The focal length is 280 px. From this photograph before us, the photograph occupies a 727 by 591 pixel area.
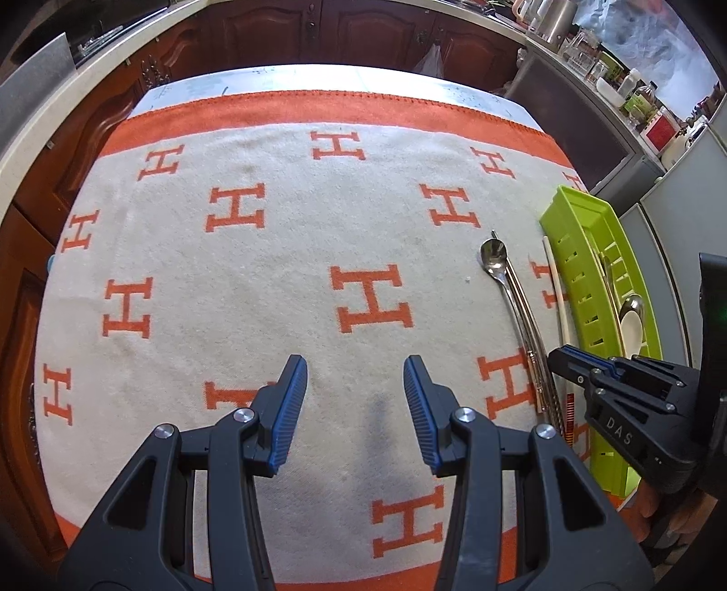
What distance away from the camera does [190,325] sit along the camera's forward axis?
15.3cm

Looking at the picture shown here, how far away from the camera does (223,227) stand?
184mm

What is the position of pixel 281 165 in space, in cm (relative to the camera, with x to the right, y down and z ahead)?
(-6.3, -10.1, 21.5)

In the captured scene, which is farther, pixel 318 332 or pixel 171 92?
pixel 171 92

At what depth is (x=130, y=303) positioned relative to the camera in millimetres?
150

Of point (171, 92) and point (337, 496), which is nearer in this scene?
point (337, 496)

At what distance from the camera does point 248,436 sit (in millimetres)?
68

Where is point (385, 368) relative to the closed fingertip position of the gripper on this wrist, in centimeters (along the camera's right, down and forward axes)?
(1.8, 1.5, 3.2)

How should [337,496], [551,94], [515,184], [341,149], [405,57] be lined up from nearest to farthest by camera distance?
[337,496]
[341,149]
[515,184]
[551,94]
[405,57]

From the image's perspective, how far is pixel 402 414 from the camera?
0.152 m

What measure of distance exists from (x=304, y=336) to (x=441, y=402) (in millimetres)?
99

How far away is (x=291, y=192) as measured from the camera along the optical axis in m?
0.204

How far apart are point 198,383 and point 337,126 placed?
0.253 m

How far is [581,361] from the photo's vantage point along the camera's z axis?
139mm

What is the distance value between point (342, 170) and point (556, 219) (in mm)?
209

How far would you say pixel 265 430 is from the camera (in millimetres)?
69

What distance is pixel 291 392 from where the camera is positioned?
0.092m

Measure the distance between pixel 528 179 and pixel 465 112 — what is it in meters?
0.127

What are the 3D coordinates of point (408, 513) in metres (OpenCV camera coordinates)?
(0.032, 0.138, 0.125)

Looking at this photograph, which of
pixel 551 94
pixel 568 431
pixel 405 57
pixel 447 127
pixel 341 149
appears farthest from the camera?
pixel 405 57

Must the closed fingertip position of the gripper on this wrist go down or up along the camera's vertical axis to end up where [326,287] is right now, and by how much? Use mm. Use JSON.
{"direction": "up", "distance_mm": 34}

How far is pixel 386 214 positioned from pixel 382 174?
44 mm

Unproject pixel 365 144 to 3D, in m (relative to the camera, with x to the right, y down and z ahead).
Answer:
(0.009, -0.133, 0.240)

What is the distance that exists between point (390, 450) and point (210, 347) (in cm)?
12.4

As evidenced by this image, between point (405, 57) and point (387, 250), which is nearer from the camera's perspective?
point (387, 250)

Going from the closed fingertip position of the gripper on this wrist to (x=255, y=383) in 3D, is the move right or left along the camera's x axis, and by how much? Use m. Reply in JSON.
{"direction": "left", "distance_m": 0.058}

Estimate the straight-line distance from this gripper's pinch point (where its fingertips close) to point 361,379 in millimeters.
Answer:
34
